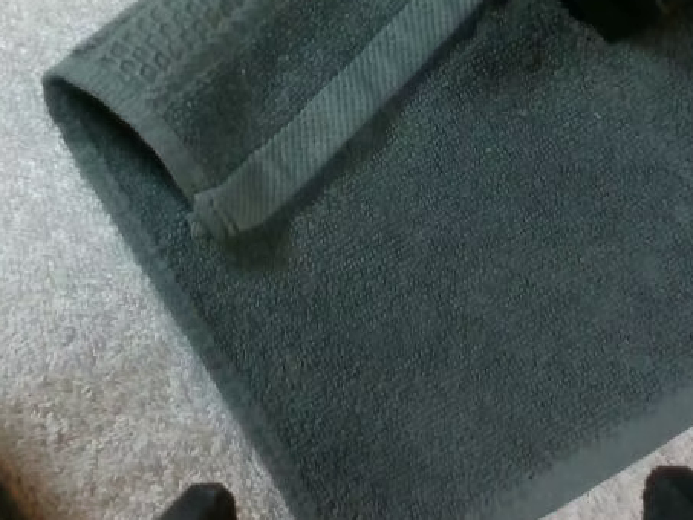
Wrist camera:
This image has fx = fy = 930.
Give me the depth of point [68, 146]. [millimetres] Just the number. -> 302
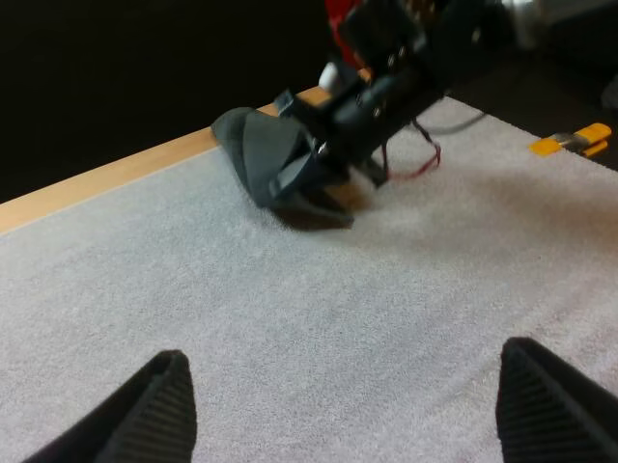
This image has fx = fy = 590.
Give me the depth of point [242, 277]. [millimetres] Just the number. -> 563
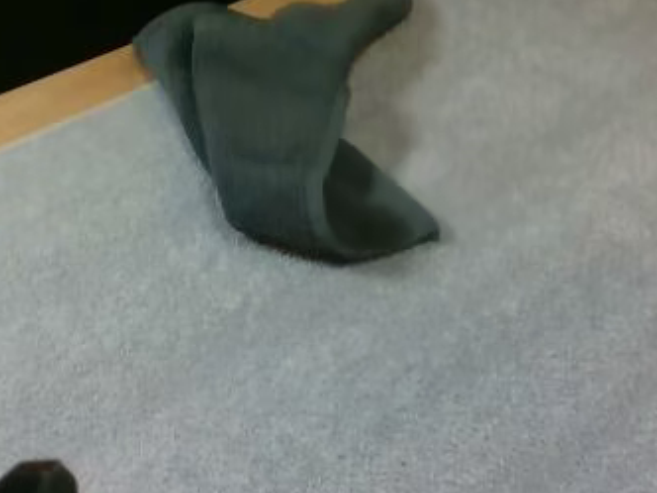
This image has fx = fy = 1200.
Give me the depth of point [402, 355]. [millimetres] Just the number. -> 560
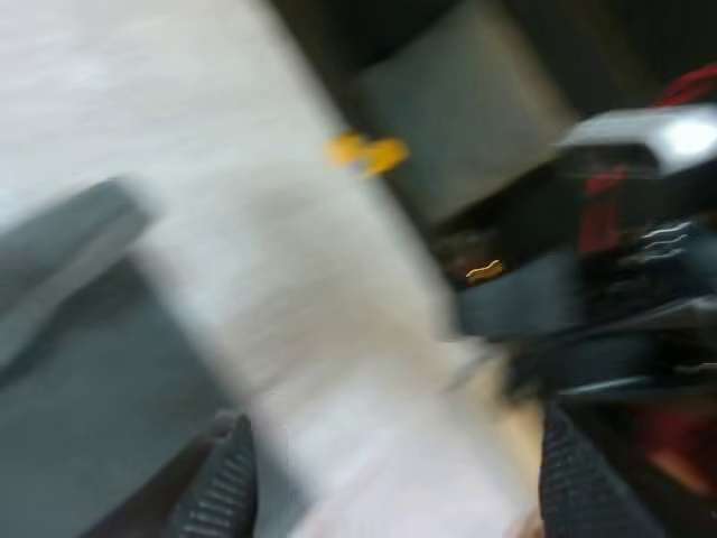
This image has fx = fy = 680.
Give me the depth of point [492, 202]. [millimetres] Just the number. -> 1185
